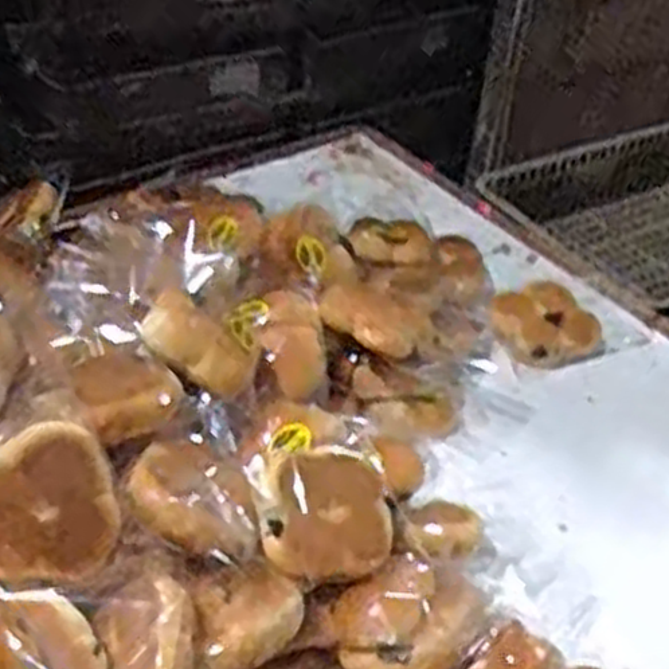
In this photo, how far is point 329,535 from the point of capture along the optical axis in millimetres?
771

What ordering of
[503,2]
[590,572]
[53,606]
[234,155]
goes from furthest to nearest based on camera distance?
1. [503,2]
2. [234,155]
3. [590,572]
4. [53,606]

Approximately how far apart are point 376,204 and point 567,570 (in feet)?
1.733

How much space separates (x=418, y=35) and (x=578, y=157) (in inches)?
14.72

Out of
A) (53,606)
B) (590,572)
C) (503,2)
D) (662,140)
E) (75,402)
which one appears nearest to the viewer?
(53,606)

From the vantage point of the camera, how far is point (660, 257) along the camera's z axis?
5.868 ft

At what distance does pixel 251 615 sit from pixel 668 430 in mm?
560

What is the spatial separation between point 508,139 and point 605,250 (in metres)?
0.264

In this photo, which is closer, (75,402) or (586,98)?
(75,402)

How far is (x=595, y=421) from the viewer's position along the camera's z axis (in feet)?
3.629

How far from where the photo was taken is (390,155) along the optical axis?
1517 millimetres

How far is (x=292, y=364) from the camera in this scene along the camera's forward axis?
3.198 ft

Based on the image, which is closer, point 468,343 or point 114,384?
point 114,384

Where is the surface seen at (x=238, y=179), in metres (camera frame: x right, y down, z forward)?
(-0.129, -0.207, 1.408)

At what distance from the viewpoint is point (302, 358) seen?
3.203 feet

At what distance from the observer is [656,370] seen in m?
1.166

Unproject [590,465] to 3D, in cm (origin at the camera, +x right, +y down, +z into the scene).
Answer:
(26.1, 13.4, 105.5)

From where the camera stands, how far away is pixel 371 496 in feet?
2.619

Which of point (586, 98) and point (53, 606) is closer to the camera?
point (53, 606)

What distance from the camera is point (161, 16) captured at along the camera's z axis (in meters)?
1.353

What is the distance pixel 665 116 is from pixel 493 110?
13.39 inches

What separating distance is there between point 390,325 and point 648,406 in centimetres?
31.9

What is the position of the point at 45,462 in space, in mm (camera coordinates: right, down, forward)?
(-201, 89, 718)
